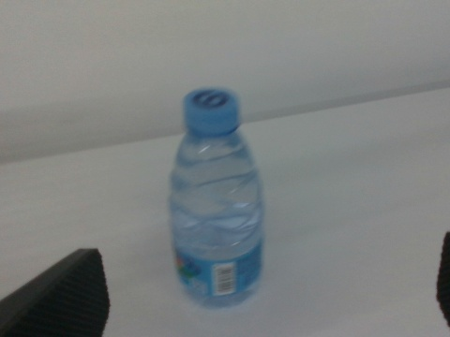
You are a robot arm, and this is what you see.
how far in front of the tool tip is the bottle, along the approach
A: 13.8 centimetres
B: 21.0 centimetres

A

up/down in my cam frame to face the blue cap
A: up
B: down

A

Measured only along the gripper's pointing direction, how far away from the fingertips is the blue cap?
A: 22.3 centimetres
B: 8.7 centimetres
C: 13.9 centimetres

C

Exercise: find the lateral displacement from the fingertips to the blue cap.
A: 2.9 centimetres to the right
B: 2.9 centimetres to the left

B

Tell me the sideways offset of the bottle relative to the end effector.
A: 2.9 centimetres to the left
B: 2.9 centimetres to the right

A

